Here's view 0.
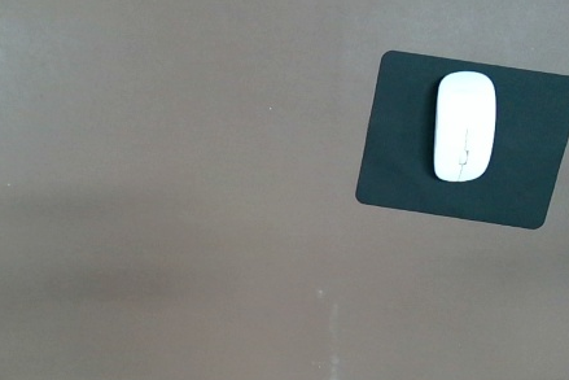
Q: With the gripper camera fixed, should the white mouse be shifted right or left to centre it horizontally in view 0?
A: left
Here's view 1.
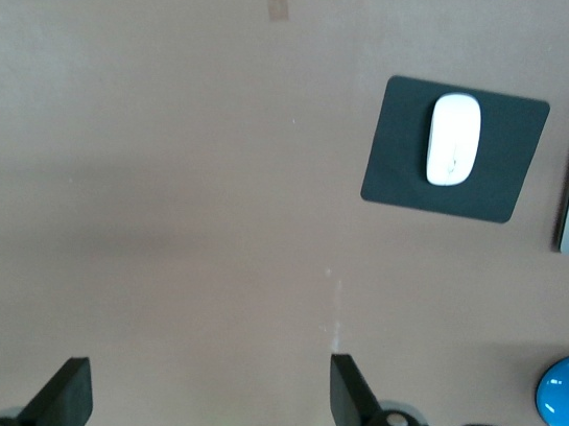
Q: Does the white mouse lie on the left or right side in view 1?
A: right
